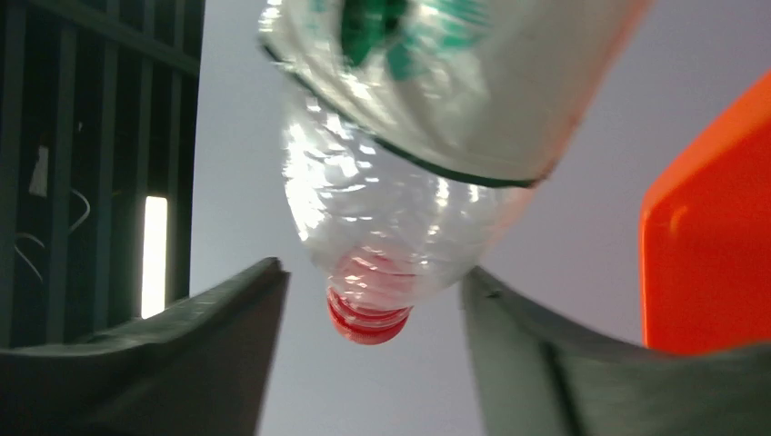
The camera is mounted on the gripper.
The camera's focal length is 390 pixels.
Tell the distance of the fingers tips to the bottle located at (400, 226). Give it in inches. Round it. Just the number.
2

